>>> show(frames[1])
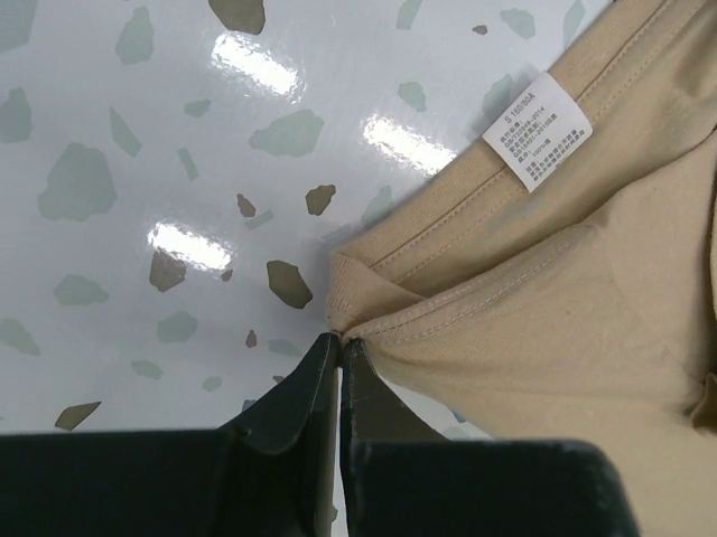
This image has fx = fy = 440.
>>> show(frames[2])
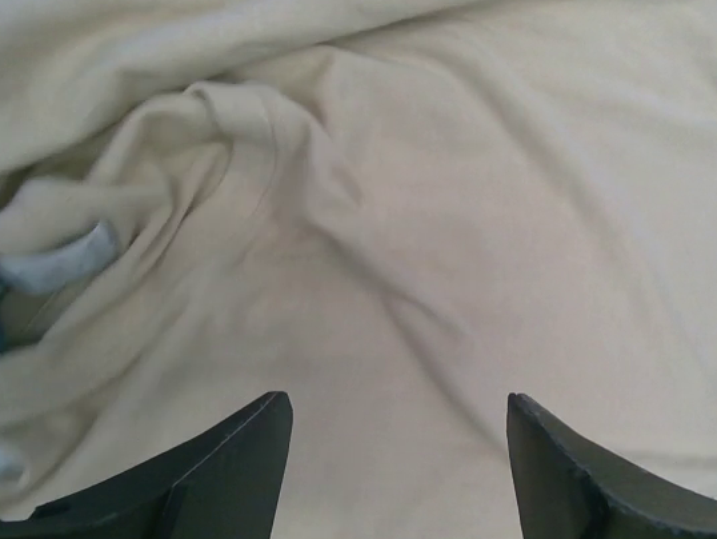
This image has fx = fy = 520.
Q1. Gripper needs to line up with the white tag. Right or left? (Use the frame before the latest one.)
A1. right

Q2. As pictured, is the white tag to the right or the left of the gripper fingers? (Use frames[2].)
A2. left

